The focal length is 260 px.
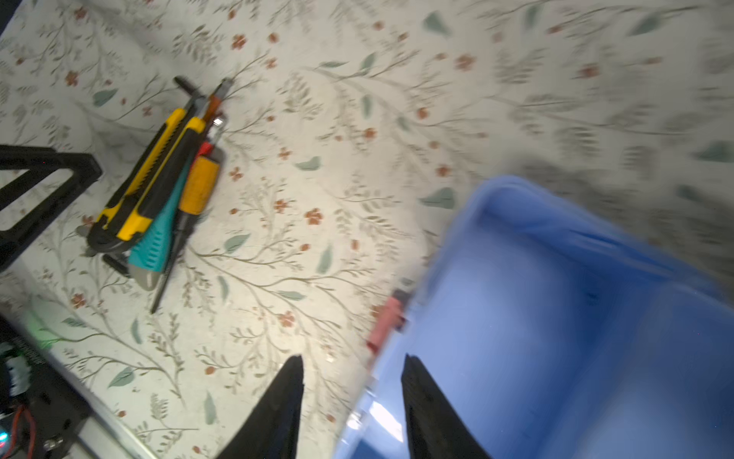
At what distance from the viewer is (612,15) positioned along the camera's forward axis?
9.16 inches

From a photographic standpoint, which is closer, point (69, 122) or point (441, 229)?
point (441, 229)

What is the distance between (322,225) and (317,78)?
0.463 feet

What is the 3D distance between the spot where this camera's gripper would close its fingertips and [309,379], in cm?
17.6

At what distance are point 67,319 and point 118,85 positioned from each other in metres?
0.250

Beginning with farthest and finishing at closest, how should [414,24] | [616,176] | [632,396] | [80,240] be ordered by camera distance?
[80,240] → [414,24] → [616,176] → [632,396]

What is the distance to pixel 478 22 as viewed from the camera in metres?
0.248

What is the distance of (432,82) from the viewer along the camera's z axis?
24.9 centimetres

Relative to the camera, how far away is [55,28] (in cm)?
31.0

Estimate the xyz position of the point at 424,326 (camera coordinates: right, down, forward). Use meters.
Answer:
(0.063, 0.085, 0.229)

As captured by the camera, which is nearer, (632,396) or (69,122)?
(632,396)

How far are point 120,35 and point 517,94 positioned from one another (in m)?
0.436

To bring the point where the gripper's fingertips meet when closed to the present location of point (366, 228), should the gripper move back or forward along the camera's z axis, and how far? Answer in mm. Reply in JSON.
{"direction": "forward", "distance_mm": 152}

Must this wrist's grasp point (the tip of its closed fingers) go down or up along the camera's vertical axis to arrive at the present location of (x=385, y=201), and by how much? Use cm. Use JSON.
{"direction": "up", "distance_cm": 7.1}

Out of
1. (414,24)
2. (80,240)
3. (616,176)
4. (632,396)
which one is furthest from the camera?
(80,240)

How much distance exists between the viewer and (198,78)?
0.923ft

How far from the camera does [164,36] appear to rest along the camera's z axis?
290mm

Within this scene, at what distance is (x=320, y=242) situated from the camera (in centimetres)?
25.1

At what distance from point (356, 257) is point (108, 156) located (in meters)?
0.299

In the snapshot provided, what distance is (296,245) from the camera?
254mm

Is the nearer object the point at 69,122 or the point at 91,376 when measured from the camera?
the point at 91,376

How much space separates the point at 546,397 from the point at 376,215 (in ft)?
0.665

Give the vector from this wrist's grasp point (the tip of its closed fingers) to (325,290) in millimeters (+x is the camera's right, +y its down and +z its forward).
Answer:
(-26, 9, 152)

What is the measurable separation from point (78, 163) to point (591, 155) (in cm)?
40.2

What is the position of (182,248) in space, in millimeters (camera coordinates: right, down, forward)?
(-180, 24, 269)

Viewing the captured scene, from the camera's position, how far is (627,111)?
0.739 feet

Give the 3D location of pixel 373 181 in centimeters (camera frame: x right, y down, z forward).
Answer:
(1.8, -3.9, 24.9)
